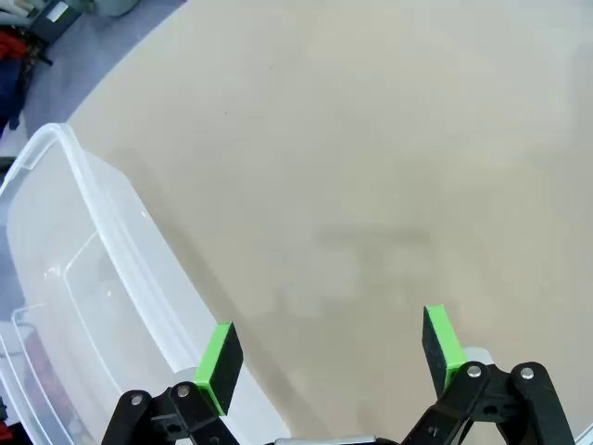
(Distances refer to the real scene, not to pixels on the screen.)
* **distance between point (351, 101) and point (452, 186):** 0.105 m
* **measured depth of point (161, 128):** 0.298 m
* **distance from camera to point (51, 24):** 1.651 m
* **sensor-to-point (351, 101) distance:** 0.258 m
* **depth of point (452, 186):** 0.233 m
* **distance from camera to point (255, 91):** 0.278 m
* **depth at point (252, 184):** 0.269 m
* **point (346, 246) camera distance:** 0.247 m
